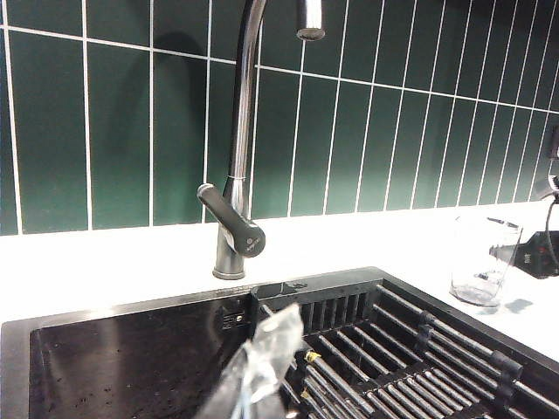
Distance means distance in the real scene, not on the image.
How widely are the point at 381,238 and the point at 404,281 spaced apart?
20.1 centimetres

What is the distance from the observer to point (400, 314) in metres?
0.555

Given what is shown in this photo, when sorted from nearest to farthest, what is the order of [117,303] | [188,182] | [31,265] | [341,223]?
[117,303] → [31,265] → [188,182] → [341,223]

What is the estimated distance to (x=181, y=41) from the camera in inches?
20.70

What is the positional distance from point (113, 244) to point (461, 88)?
738 millimetres

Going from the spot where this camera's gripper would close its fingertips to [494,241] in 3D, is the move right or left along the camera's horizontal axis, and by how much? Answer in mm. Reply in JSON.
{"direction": "right", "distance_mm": 261}

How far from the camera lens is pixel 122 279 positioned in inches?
20.41

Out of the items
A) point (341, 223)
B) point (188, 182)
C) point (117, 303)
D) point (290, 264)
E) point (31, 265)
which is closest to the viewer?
point (117, 303)

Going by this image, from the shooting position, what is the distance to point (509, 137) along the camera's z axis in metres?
0.968

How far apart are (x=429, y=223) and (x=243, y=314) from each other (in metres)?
0.525

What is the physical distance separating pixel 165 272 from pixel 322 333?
0.235 meters

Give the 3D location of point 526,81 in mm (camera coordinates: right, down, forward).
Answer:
(571, -308, 951)

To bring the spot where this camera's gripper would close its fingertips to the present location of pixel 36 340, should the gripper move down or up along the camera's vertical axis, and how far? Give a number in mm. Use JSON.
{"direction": "down", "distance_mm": 88}

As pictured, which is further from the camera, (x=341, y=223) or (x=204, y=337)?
(x=341, y=223)

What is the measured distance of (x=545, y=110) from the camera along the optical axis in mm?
1022

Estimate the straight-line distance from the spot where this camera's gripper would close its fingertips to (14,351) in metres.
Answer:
0.356

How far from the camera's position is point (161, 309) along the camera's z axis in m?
0.449

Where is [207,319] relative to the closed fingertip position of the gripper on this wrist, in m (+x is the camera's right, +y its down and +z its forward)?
(-0.088, 0.095, 0.388)

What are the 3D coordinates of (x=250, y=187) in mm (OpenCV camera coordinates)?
(-59, -37, 636)

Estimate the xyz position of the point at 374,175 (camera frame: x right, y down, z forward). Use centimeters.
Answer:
(17.0, -6.9, 77.1)

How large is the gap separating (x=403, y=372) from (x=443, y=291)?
15.3 centimetres

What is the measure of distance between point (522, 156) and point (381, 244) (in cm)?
52.4

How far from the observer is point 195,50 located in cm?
53.8

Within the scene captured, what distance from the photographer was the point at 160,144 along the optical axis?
54.5 cm

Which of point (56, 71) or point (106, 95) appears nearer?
point (56, 71)

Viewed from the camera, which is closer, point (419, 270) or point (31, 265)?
point (31, 265)

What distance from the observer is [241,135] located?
0.513 metres
